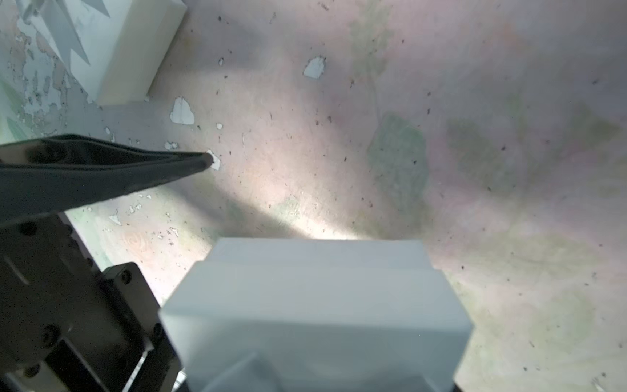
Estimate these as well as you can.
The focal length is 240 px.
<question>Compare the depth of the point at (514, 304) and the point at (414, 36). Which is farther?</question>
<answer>the point at (514, 304)</answer>
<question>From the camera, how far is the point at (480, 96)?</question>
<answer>115 millimeters</answer>
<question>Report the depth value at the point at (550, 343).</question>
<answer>138 millimeters</answer>
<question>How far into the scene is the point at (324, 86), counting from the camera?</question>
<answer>135 millimeters</answer>
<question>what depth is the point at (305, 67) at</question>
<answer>135 millimeters</answer>
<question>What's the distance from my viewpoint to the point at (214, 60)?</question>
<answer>151 millimeters</answer>
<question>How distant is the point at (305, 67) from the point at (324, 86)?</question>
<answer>14 millimeters</answer>
